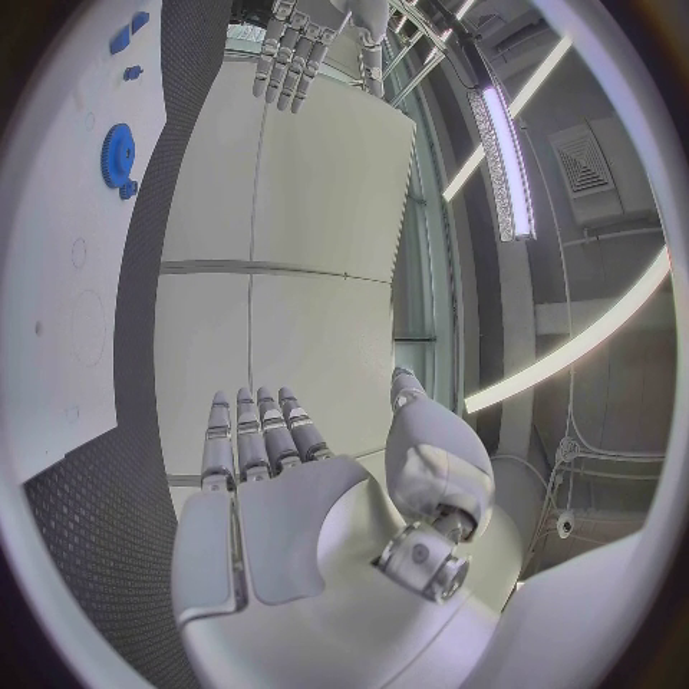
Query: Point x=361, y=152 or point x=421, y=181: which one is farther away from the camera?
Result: point x=421, y=181
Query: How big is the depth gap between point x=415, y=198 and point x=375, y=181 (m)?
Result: 0.85 m
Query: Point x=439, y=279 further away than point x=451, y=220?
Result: yes
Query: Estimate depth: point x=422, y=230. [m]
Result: 1.90 m
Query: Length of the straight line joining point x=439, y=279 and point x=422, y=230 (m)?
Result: 0.48 m
